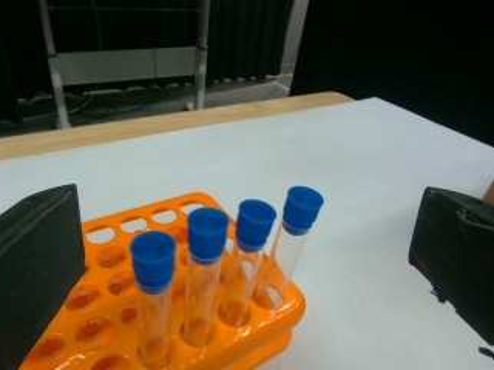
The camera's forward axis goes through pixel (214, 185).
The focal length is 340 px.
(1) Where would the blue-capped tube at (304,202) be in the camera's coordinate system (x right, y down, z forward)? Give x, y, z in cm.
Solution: (4.0, 0.8, 15.0)
